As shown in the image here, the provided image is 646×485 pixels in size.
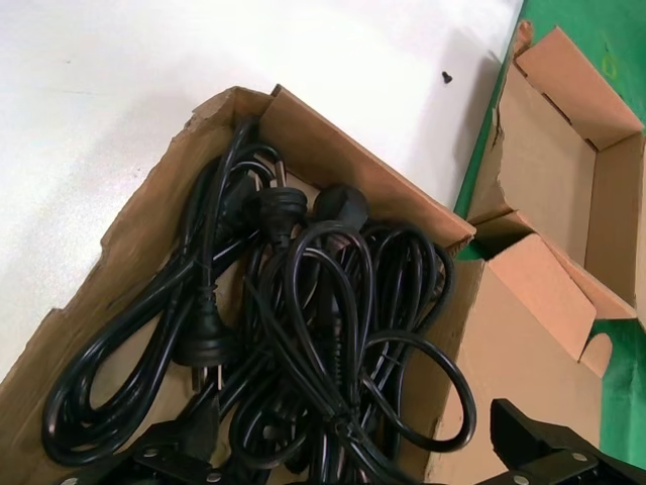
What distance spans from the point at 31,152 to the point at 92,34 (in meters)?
0.087

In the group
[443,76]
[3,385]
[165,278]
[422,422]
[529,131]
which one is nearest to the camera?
[3,385]

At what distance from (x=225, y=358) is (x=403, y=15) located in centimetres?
37.0

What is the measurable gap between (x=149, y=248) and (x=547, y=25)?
1.881 feet

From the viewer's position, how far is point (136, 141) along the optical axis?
242 millimetres

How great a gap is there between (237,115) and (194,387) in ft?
0.536

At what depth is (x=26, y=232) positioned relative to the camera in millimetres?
205

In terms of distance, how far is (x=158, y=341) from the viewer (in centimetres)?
19.7

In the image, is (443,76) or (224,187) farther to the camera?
(443,76)

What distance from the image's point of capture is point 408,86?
1.226 ft

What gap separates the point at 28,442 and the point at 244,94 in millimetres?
204

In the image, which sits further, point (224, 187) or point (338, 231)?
point (224, 187)

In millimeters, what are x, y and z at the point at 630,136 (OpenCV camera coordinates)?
(368, -130, 472)

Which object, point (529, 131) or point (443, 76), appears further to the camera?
point (529, 131)

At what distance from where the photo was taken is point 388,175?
0.851ft

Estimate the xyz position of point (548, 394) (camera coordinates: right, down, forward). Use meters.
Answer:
(0.192, 0.129, 0.337)

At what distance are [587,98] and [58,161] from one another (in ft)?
1.712

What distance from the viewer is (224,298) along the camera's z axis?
0.803 feet

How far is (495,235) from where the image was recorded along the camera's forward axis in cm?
33.7

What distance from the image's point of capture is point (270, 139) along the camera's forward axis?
0.858 ft

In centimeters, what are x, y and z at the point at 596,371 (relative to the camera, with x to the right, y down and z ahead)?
(27.3, 12.7, 39.4)

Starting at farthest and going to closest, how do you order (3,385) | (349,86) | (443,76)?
(443,76) > (349,86) > (3,385)

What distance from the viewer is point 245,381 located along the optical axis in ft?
0.700
